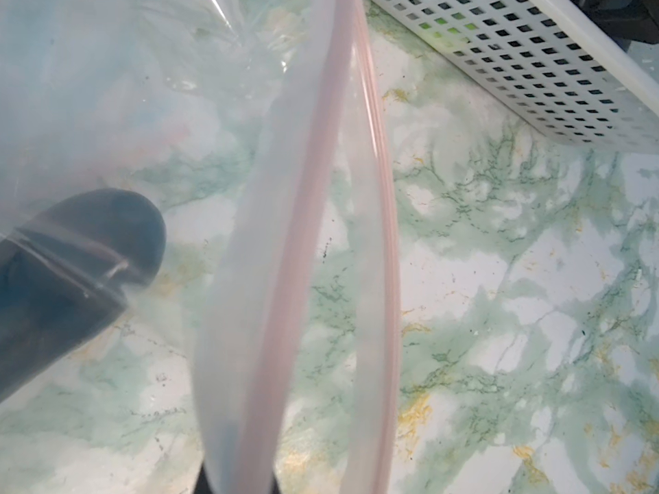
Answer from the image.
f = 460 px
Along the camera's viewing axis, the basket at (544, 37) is 0.27 metres out.
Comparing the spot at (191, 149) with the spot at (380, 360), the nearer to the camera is the spot at (191, 149).
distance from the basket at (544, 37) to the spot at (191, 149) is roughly 0.20 metres
